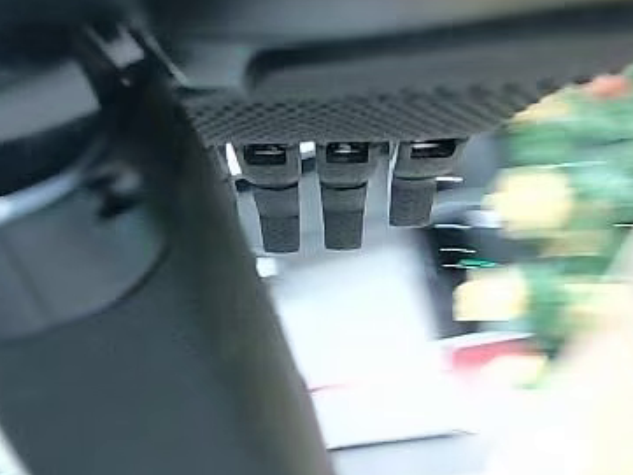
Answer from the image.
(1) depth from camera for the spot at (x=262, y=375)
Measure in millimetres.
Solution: It's 70 millimetres away.
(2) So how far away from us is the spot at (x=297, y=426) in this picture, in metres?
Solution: The spot at (x=297, y=426) sits about 0.076 metres away.
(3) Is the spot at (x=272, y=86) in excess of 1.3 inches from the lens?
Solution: yes
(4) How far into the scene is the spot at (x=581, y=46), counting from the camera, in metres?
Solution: It's roughly 0.059 metres from the lens.
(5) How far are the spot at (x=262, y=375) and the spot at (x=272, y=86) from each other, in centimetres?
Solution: Around 3.7 centimetres.
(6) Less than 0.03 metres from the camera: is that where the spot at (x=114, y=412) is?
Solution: no
